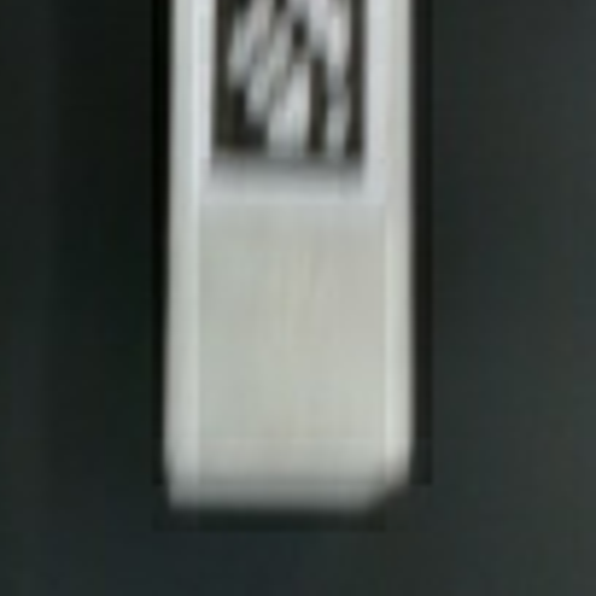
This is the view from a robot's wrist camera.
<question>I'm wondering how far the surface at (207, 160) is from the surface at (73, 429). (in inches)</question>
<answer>1.5</answer>
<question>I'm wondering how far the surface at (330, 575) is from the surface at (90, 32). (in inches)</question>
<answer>2.4</answer>
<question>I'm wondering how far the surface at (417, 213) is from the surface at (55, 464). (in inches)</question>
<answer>2.4</answer>
